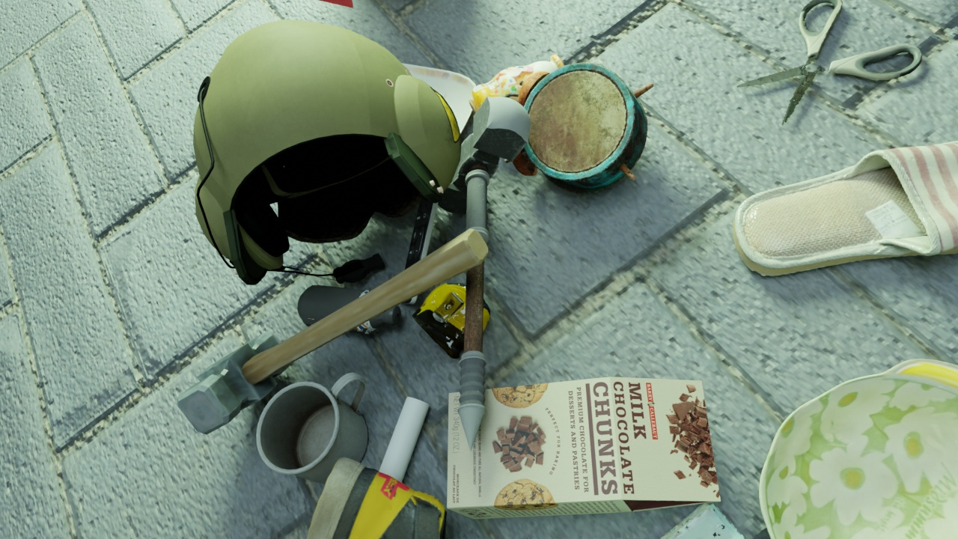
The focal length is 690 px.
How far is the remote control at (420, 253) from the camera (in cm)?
71.1
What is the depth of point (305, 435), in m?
0.613
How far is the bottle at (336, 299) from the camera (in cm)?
71.0
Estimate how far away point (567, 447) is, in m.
0.530
